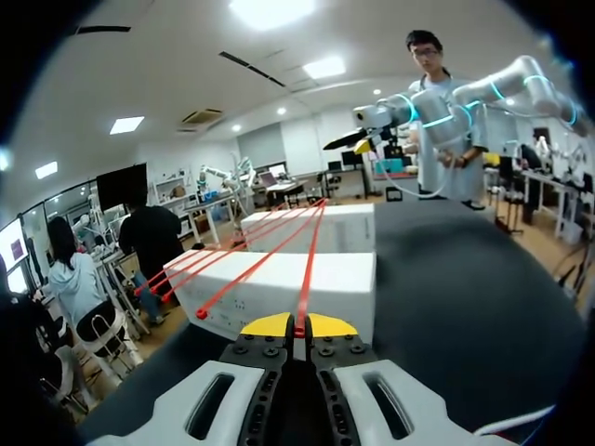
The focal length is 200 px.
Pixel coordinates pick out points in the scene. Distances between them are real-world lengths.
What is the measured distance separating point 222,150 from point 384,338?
6.32m

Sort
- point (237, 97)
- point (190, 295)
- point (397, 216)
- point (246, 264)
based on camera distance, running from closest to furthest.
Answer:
point (246, 264), point (190, 295), point (397, 216), point (237, 97)

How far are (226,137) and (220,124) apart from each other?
3.603 feet

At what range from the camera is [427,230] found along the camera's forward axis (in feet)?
1.49

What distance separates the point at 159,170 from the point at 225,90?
2585 mm

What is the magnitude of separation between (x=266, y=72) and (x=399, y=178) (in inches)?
99.22

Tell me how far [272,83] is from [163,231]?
10.112ft

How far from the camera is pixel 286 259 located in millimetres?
203

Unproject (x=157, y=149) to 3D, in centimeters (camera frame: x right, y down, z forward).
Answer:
(-351.0, -196.4, 355.2)

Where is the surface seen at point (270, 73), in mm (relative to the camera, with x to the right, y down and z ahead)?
(-501, -2463, 2365)

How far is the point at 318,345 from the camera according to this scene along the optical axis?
73 mm

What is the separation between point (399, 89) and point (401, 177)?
3.28m

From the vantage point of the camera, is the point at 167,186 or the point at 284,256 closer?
the point at 284,256

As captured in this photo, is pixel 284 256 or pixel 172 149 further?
pixel 172 149

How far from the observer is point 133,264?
8.799ft

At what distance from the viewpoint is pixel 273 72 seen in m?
2.35

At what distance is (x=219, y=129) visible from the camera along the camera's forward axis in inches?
169.89

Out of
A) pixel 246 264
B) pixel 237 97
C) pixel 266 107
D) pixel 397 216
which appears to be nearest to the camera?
pixel 246 264

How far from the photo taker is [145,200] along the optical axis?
111.9 centimetres

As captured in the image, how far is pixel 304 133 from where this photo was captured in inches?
189.43

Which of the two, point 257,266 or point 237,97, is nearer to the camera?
point 257,266

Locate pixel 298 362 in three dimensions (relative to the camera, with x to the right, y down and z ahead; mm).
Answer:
(-3, 153, 189)

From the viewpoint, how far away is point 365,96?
3604mm
